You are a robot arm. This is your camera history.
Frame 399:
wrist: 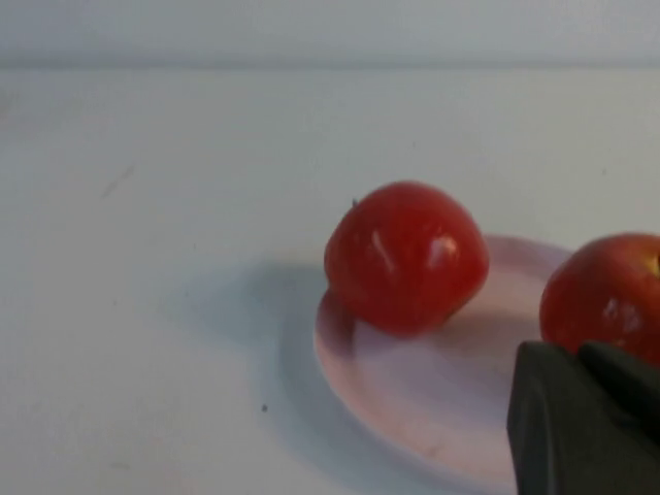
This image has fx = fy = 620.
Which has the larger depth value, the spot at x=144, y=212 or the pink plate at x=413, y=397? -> spot at x=144, y=212
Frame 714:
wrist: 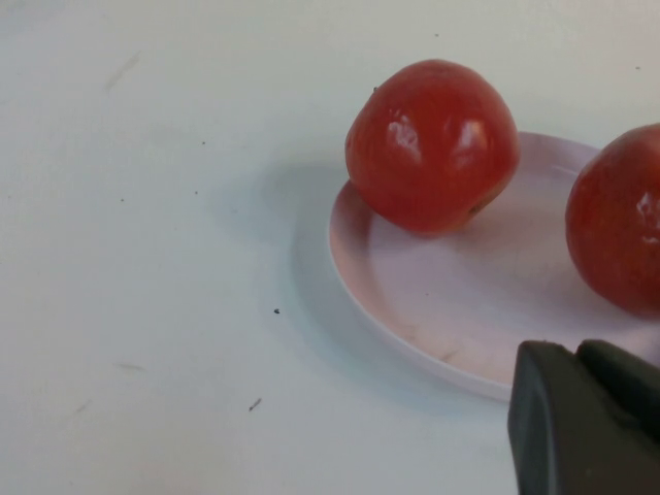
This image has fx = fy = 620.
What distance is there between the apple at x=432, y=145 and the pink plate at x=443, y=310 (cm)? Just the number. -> 7.5
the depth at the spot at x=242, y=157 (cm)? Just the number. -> 38.7
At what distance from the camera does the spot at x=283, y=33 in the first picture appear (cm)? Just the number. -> 70.8
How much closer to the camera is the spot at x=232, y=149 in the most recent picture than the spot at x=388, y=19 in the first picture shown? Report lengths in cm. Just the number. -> 30.7
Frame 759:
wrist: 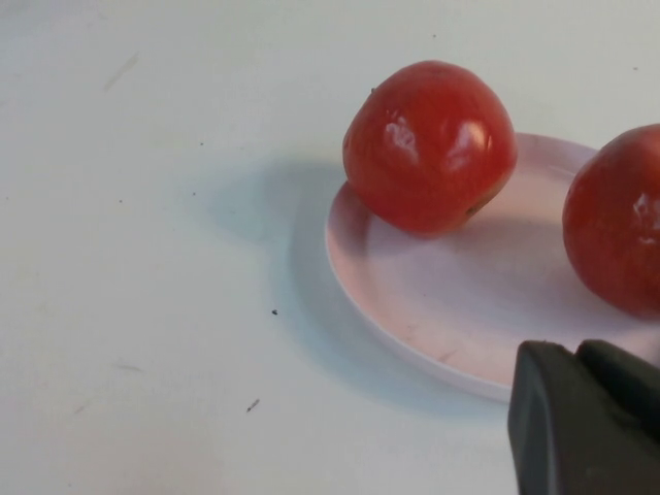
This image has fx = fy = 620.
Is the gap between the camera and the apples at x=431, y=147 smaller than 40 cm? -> Yes
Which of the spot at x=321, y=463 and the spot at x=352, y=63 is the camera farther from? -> spot at x=352, y=63
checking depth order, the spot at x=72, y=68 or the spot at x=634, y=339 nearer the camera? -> spot at x=634, y=339
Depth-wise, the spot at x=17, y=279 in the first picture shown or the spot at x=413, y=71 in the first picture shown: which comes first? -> spot at x=17, y=279 in the first picture shown
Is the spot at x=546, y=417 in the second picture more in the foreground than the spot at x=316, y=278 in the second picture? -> Yes
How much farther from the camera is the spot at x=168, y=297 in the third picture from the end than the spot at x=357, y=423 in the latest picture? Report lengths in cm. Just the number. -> 12.5
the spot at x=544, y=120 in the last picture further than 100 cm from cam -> No
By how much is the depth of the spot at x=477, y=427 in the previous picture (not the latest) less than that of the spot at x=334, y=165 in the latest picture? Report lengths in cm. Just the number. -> 13.6
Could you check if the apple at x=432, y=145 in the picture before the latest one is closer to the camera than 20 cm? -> No
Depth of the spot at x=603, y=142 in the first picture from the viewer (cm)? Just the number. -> 56.1
